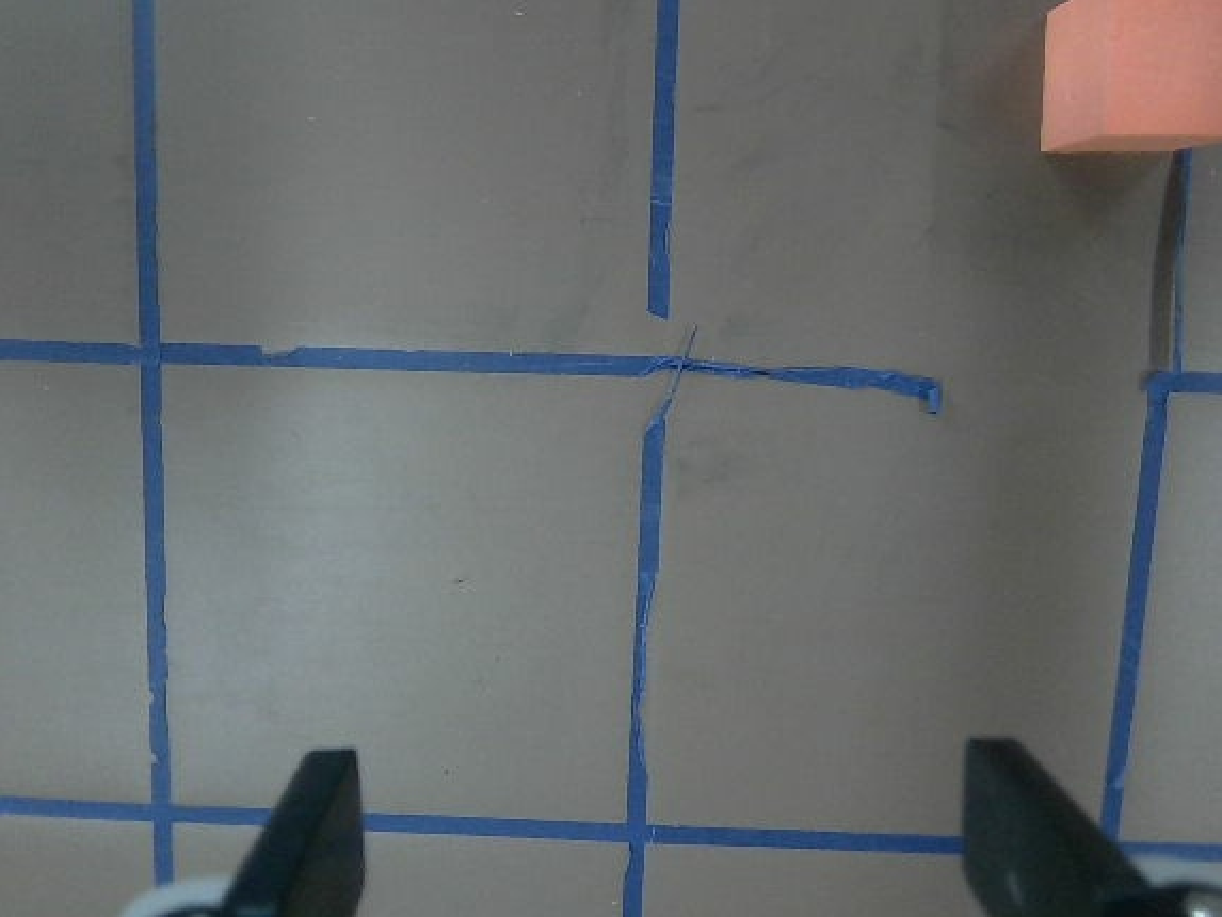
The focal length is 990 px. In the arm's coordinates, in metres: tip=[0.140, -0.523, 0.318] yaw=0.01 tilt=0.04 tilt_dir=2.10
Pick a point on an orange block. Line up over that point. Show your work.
Orange block: pixel (1148, 54)
Spot straight below the gripper: (627, 486)
Offset right in the image ≈ 0.207 m
Offset up in the image ≈ 0.178 m
Image right, in the arm's axes = (cos(yaw), sin(yaw)) = (cos(0.01), sin(0.01)) = (1.000, 0.010)
Image up, in the arm's axes = (-sin(yaw), cos(yaw)) = (-0.010, 1.000)
Move = offset right × image right + offset up × image up = 0.207 × (1.000, 0.010) + 0.178 × (-0.010, 1.000) = (0.205, 0.180) m
Goal = tip + move = (0.140, -0.523) + (0.205, 0.180) = (0.345, -0.343) m
Distance to move = √(0.205² + 0.180²) = 0.273 m
Lined up before moving (within 0.02 m)? 0.273 ≥ 0.02, so no
